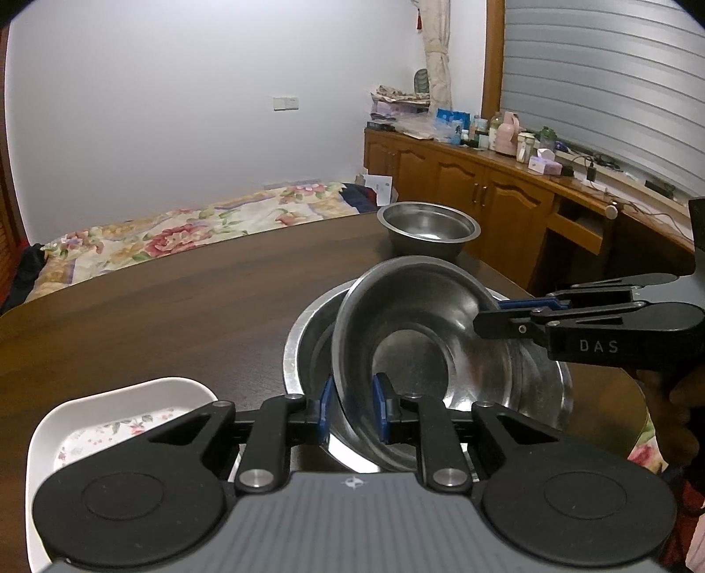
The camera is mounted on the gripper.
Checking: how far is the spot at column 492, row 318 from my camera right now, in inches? Approximately 7.5 inches.
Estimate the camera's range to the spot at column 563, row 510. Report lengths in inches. I'd estimate 1.7 inches.
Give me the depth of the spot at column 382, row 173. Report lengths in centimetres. About 214.6 centimetres.
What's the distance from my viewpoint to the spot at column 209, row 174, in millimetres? It's roughly 1855 millimetres from the lens.
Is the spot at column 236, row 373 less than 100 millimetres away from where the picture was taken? No.
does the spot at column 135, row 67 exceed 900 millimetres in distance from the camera Yes.
